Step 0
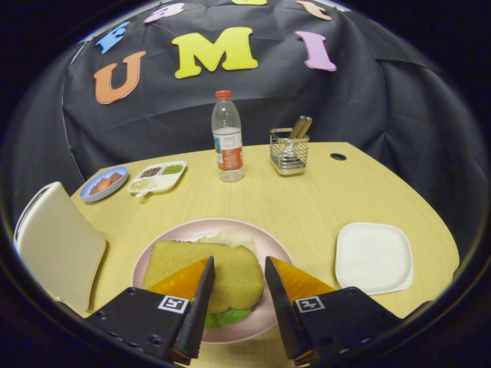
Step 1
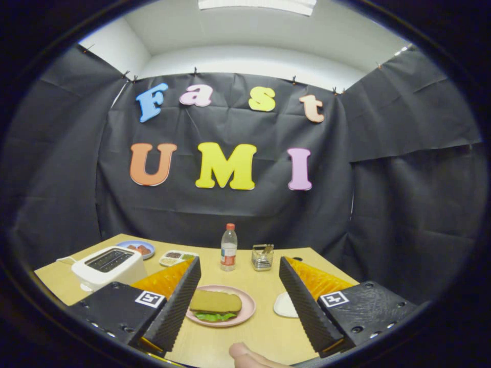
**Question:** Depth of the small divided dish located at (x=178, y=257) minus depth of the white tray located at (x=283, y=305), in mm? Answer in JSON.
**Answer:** {"estimate_mm": 272}

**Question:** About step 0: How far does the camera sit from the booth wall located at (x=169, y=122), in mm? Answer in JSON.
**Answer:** {"estimate_mm": 627}

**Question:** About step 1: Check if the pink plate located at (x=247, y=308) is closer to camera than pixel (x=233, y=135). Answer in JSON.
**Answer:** {"estimate": true}

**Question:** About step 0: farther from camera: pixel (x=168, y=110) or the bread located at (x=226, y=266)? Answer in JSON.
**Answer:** {"estimate": "pixel (x=168, y=110)"}

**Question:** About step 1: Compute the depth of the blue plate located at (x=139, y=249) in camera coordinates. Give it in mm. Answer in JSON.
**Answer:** {"estimate_mm": 593}

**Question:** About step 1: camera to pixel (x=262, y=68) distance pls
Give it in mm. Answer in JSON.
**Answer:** {"estimate_mm": 1036}

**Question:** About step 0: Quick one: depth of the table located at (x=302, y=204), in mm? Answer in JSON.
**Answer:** {"estimate_mm": 307}

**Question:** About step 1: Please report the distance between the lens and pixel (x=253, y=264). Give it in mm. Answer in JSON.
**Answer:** {"estimate_mm": 622}

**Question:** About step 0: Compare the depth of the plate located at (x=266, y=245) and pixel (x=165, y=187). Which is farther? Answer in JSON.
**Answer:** {"estimate": "pixel (x=165, y=187)"}

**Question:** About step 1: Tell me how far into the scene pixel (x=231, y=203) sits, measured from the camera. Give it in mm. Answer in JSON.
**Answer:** {"estimate_mm": 982}

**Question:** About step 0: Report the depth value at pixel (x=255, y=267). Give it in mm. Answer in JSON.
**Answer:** {"estimate_mm": 152}

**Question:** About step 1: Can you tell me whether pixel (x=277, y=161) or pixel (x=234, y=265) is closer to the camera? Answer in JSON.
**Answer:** {"estimate": "pixel (x=234, y=265)"}

